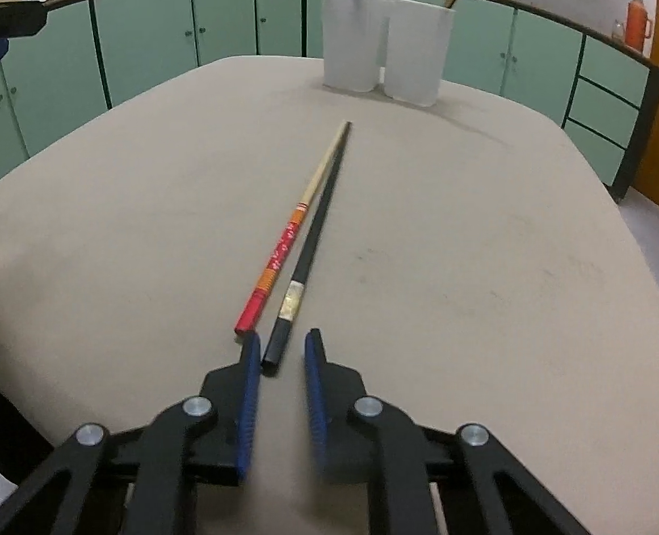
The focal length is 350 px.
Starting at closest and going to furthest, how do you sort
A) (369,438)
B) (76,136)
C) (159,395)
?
1. (369,438)
2. (159,395)
3. (76,136)

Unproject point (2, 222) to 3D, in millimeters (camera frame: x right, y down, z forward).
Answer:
(-240, -32, 171)

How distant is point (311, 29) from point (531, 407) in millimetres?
2382

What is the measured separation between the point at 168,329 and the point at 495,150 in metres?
0.311

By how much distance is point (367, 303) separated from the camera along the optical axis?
0.500 feet

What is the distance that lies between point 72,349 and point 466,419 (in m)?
0.163

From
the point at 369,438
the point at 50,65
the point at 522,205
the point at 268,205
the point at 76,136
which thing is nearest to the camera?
the point at 369,438

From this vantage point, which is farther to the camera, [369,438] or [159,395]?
[159,395]

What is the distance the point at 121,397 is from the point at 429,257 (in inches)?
6.18

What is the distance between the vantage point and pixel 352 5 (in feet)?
0.996

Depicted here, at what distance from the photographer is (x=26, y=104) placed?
856 mm

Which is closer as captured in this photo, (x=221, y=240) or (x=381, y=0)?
(x=221, y=240)

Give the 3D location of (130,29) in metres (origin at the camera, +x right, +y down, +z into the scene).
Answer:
(-0.819, -1.034, 1.058)

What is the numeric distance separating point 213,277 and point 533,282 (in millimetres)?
168

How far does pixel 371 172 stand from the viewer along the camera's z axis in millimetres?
236

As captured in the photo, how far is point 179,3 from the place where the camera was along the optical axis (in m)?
1.147

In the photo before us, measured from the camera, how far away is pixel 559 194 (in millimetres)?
250

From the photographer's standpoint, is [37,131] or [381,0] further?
[37,131]

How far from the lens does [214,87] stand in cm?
37.8

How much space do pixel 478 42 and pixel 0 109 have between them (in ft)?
7.167

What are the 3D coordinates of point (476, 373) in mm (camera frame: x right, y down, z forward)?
(62, 43, 130)

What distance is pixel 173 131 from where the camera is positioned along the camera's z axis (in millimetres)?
274

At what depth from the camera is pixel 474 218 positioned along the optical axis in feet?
0.682
